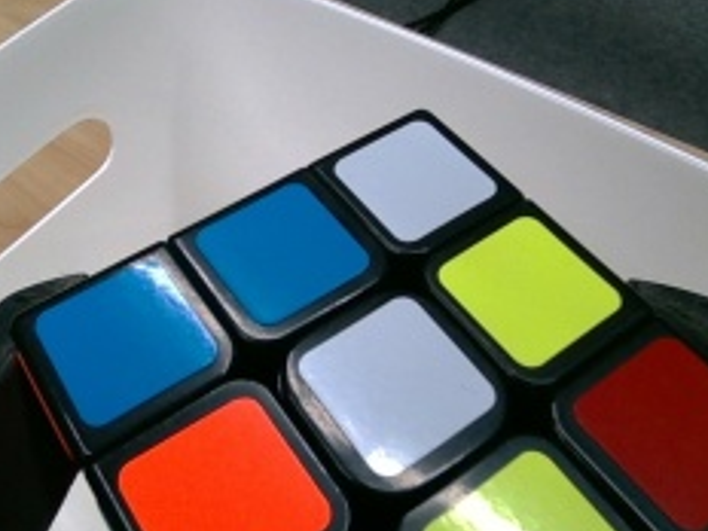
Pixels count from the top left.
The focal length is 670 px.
Estimate depth: the cube at (401, 398). Report lengths in centimeters. Return JSON. Answer: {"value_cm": 7.0}
Out of the slot handle at (13, 202) and the surface at (349, 337), which one is the farther away? Return JSON. Answer: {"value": "slot handle at (13, 202)"}
Next: the surface at (703, 102) or the surface at (288, 245), which is closer to the camera? Return JSON. Answer: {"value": "surface at (288, 245)"}
Depth-wise, how much farther is the surface at (682, 209) than the surface at (355, 300)? Report lengths in centimeters. Return JSON. Answer: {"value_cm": 9.1}
distance the slot handle at (13, 202) and the cube at (401, 398)
Report lengths in centimeters. Return JSON. Answer: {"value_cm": 34.6}
